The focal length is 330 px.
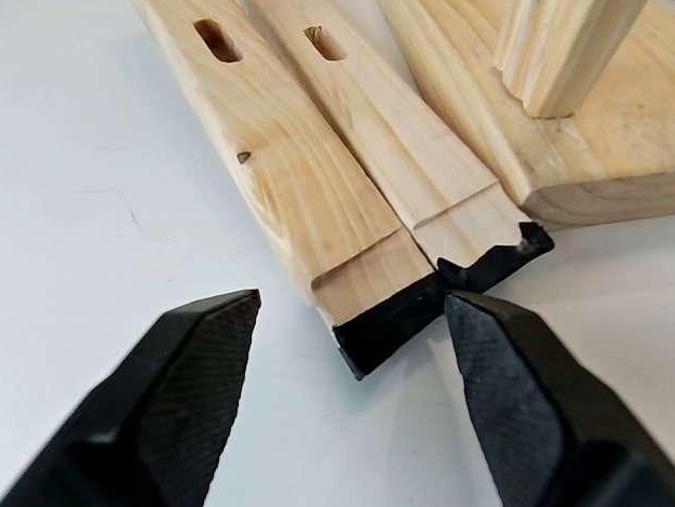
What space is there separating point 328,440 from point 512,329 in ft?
0.23

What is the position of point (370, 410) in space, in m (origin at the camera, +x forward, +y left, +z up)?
(0.106, -0.011, -0.053)

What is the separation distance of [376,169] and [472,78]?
0.196 ft

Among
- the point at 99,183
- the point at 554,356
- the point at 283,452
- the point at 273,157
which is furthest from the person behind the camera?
the point at 99,183

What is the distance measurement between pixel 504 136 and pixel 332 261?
0.08 meters

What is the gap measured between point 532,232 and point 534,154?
0.097 ft

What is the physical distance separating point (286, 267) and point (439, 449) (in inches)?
3.02

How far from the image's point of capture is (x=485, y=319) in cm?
7.1

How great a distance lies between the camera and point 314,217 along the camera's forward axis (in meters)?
0.11

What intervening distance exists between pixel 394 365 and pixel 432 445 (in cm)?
2.7

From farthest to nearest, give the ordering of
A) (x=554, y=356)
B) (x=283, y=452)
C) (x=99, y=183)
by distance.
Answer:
(x=99, y=183)
(x=283, y=452)
(x=554, y=356)

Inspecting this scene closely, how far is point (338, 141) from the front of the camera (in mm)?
133

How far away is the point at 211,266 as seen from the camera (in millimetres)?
130

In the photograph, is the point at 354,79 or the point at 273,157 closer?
the point at 273,157

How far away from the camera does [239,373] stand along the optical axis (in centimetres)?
8.5

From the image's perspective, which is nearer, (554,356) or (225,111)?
(554,356)

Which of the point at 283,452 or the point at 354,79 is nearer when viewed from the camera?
the point at 283,452

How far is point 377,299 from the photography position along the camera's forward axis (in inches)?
4.16

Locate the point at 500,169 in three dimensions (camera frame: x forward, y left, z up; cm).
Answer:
(12.5, -6.2, 3.2)

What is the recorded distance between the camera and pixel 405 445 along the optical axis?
0.330 ft

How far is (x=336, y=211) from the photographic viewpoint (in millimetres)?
116

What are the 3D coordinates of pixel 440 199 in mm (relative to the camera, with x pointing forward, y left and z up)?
(119, -37, 19)

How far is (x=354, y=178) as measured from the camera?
124 mm
